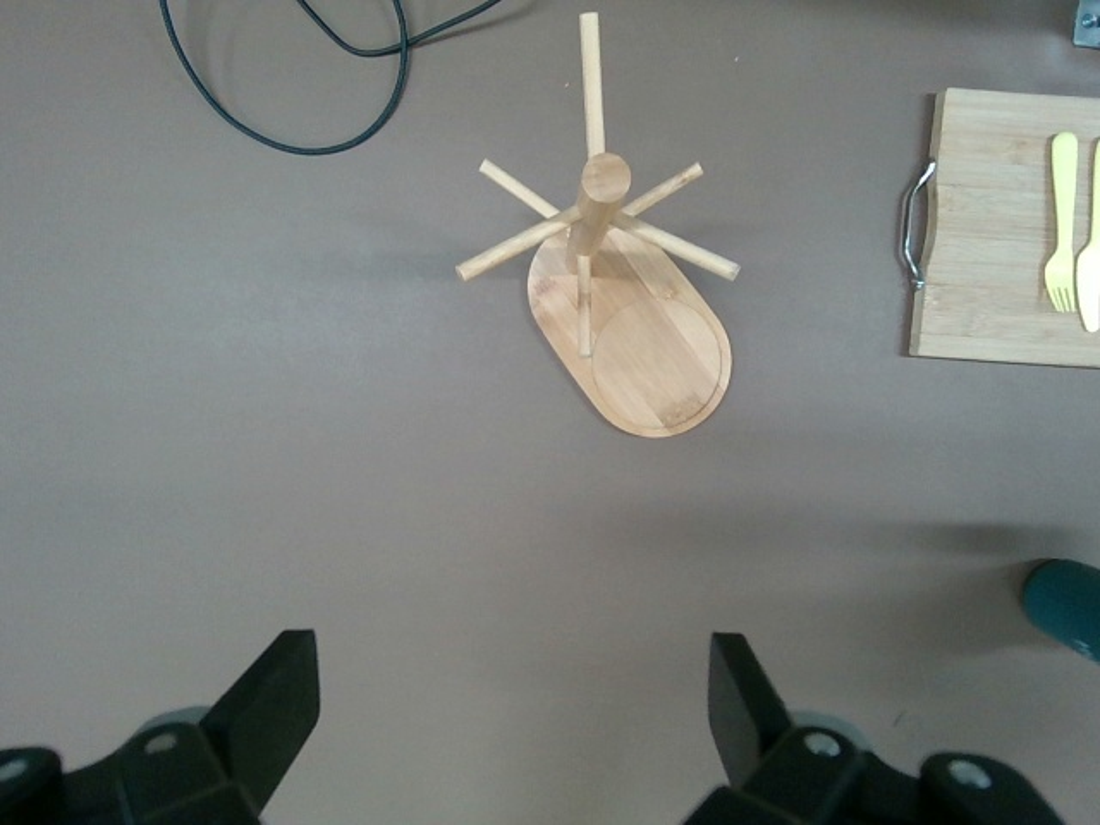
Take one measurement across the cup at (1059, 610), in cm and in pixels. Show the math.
Actual size ≈ 7.9 cm
Opposite edges: (1059, 559), (1059, 641)
Apparent size = 641 - 559 = 82 px
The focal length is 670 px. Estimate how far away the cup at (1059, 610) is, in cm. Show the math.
Distance = focal length * actual size / apparent size = 670 * 7.9 / 82 = 64.5 cm
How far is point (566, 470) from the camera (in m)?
0.626
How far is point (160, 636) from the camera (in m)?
0.629
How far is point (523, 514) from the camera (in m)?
0.628
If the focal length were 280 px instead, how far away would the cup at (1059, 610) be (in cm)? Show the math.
Distance = focal length * actual size / apparent size = 280 * 7.9 / 82 = 27.0 cm
